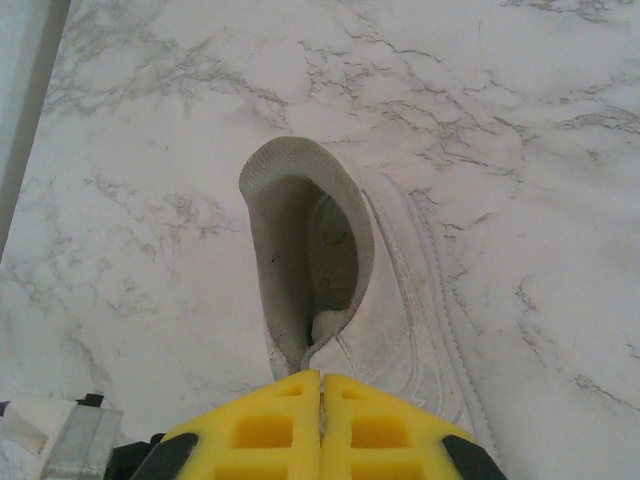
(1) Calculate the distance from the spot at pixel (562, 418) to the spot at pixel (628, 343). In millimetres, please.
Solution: 50 mm
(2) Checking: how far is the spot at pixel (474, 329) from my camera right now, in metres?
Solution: 0.227 m
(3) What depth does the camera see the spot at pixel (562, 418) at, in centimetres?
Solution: 20.1 cm
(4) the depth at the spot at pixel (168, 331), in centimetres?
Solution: 34.3 cm
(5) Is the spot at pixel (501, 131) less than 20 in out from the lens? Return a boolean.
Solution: True
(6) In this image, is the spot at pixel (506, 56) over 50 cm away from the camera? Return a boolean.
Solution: False
